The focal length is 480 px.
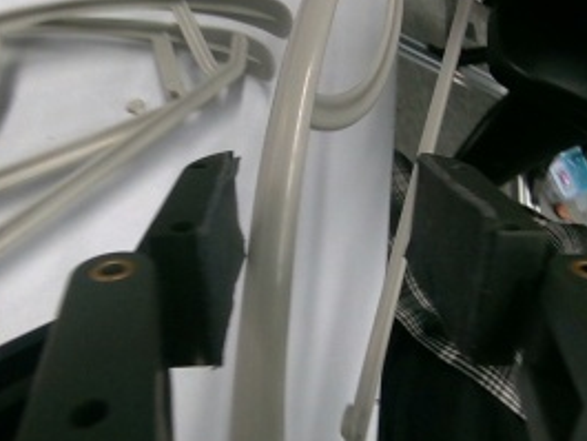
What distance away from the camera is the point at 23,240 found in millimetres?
234

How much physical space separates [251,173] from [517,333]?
229 mm

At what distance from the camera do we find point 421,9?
153.0cm

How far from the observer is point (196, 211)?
9.1cm

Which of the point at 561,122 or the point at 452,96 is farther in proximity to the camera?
the point at 452,96

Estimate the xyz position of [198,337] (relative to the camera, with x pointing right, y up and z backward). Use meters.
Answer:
(-0.018, -0.022, -0.090)

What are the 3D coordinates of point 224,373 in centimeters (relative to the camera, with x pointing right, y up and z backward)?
(-3.6, -8.1, -25.0)

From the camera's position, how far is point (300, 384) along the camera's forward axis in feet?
0.870

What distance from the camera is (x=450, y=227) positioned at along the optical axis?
9.8 centimetres

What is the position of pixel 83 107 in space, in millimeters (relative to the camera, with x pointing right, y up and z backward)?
(-118, 63, -270)

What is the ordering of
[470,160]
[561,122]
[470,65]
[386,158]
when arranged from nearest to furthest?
[386,158] → [561,122] → [470,160] → [470,65]

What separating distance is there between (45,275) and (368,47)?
286mm

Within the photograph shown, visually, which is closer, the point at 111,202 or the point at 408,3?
the point at 111,202

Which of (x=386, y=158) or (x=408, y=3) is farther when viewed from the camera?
(x=408, y=3)

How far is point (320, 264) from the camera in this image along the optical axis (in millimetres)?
298

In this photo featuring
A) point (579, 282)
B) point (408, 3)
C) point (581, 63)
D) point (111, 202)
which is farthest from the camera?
point (408, 3)

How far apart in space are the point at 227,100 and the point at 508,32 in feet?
0.747

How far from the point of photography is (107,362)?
60 millimetres

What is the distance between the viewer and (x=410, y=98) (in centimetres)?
136.0

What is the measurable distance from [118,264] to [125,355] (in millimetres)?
23

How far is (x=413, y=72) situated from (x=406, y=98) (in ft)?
0.354

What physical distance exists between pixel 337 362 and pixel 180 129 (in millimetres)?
167

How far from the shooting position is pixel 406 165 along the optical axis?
1.500ft
